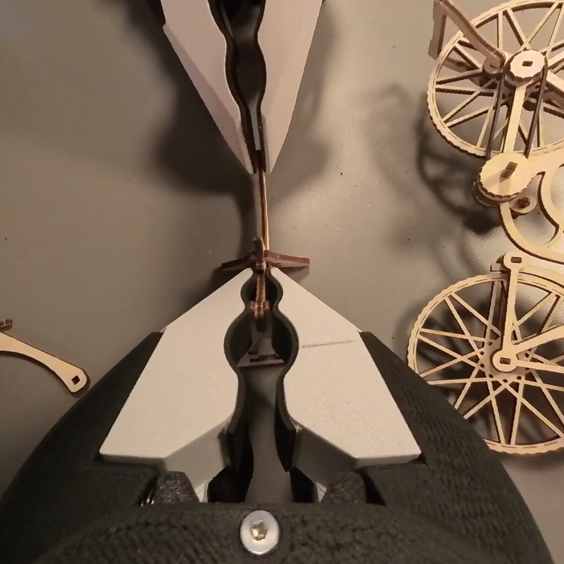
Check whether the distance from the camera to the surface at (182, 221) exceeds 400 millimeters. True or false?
False
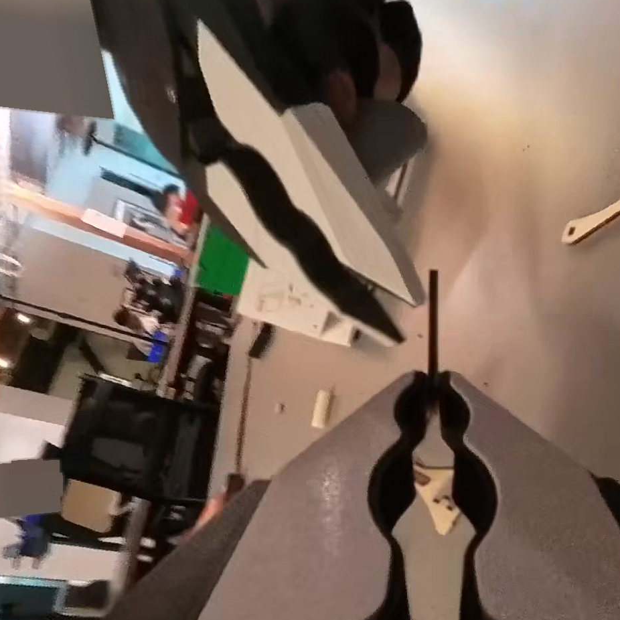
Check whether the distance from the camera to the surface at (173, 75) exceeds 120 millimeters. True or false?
True
